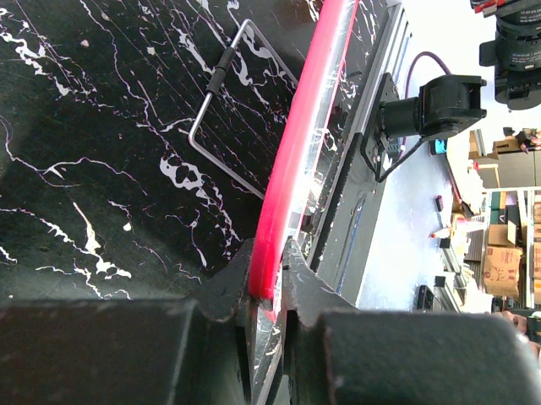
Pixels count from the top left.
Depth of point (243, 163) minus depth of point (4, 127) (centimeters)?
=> 14.2 centimetres
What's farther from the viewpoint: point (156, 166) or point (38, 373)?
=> point (156, 166)
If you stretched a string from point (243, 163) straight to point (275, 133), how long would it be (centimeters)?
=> 6.5 centimetres
